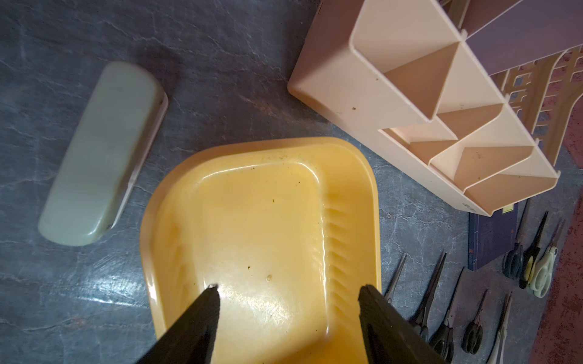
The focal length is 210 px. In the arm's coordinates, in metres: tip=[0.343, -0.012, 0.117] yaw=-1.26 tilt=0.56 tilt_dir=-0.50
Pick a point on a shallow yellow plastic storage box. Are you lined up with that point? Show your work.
Shallow yellow plastic storage box: pixel (260, 221)
Spot straight below the gripper: (242, 228)
Gap right in the image ≈ 0.017 m
Gap up in the image ≈ 0.005 m
Image right, in the arm's axes = (cos(yaw), sin(yaw)) = (cos(-1.26), sin(-1.26)) = (0.306, -0.952)
Image up, in the arm's axes = (-sin(yaw), cos(yaw)) = (0.952, 0.306)
Move = gap right × image right + gap up × image up = 0.017 × (0.306, -0.952) + 0.005 × (0.952, 0.306) = (0.010, -0.015) m
Goal = tip + move = (0.343, -0.012) + (0.010, -0.015) = (0.353, -0.027) m
Length of the move = √(0.010² + (-0.015)²) = 0.018 m
Lined up (within 0.02 m)? 0.018 < 0.02, so yes
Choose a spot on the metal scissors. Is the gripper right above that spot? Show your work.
Metal scissors: pixel (442, 339)
Spot straight below the gripper: (242, 228)
Gap right in the image ≈ 0.323 m
Gap up in the image ≈ -0.216 m
Image right, in the arm's axes = (cos(yaw), sin(yaw)) = (cos(-1.26), sin(-1.26)) = (0.306, -0.952)
Image up, in the arm's axes = (-sin(yaw), cos(yaw)) = (0.952, 0.306)
Move = gap right × image right + gap up × image up = 0.323 × (0.306, -0.952) + (-0.216) × (0.952, 0.306) = (-0.107, -0.374) m
Goal = tip + move = (0.343, -0.012) + (-0.107, -0.374) = (0.236, -0.386) m
Length of the move = √((-0.107)² + (-0.374)²) = 0.389 m
Lined up (within 0.02 m)? 0.389 ≥ 0.02, so no
